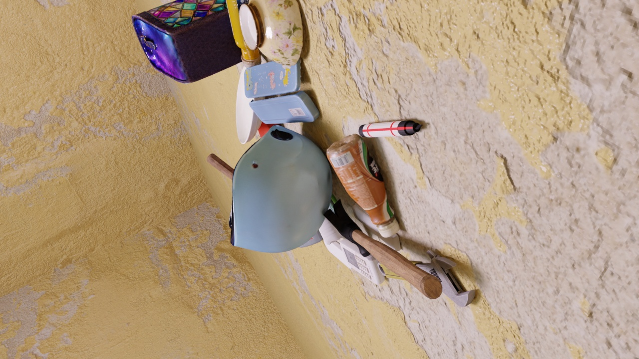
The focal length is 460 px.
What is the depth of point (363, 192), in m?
0.664
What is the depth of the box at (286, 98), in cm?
86.9
